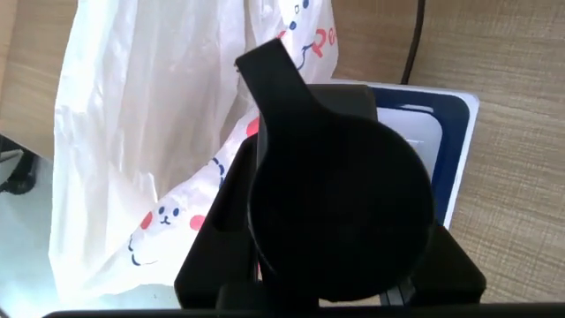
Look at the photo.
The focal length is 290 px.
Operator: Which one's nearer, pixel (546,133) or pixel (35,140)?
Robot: pixel (546,133)
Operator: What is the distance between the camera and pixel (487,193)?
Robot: 19.7 cm
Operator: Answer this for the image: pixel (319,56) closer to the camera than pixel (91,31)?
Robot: yes
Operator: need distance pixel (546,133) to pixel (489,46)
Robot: 7.2 cm
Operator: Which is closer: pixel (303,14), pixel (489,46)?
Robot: pixel (303,14)
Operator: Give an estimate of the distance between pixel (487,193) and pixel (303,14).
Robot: 17.4 cm
